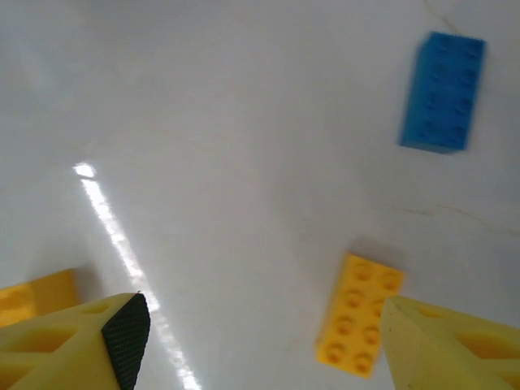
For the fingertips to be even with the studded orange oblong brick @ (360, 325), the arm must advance 58 millimetres.
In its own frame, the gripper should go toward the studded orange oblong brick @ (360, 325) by 55 millimetres to the right and 73 millimetres down.
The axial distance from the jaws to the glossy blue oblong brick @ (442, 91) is 117 millimetres.
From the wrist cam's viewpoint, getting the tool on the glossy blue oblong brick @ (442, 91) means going up.
